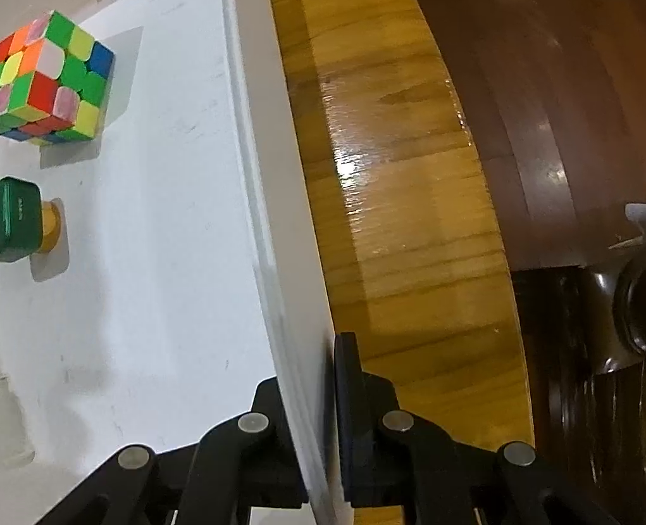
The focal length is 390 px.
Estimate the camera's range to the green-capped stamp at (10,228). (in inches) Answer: ~5.6in.
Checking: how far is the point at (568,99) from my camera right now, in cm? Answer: ~71.9cm.
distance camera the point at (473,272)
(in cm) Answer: ~14.2cm.
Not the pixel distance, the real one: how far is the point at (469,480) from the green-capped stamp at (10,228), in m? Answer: ~0.202m.
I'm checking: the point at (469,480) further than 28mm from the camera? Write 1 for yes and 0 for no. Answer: 1
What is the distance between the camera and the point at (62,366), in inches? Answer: ~7.0in.
